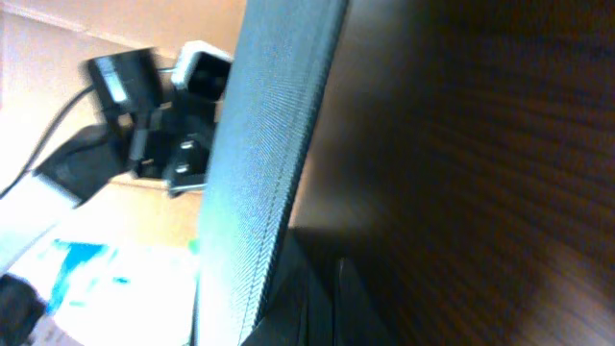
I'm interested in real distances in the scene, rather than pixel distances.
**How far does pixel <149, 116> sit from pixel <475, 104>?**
~9.7 inches

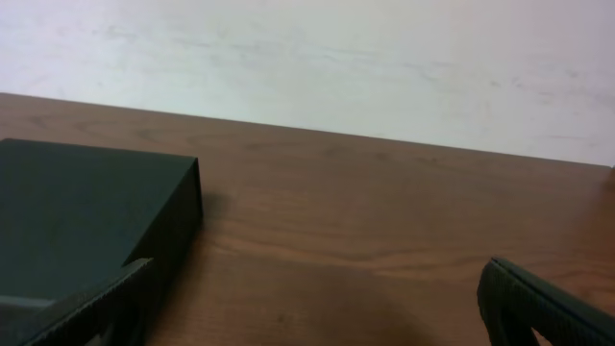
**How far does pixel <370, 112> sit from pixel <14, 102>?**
~26.8 inches

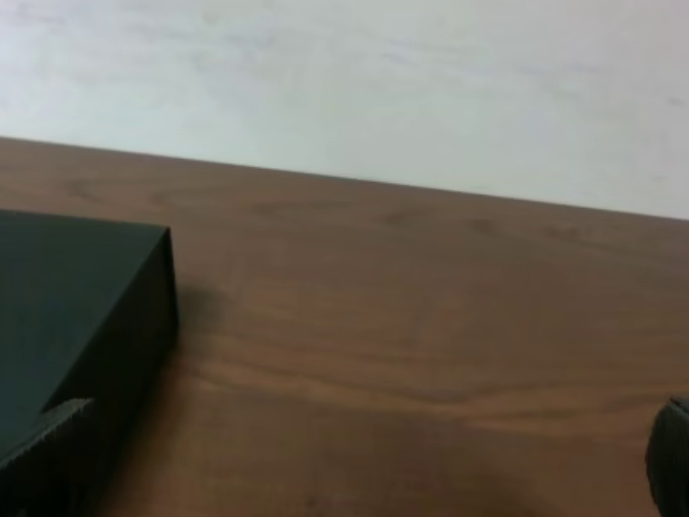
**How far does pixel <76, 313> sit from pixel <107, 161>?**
~15.6 inches

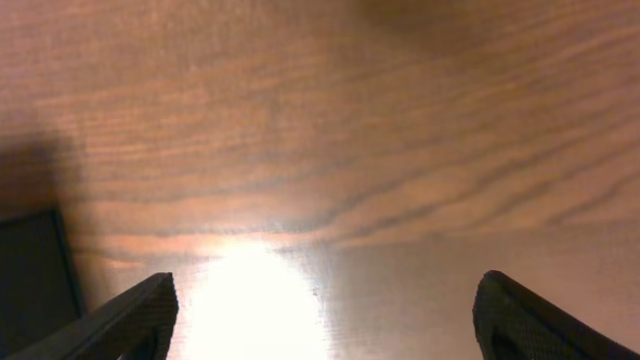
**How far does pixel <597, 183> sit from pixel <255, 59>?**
~9.5 inches

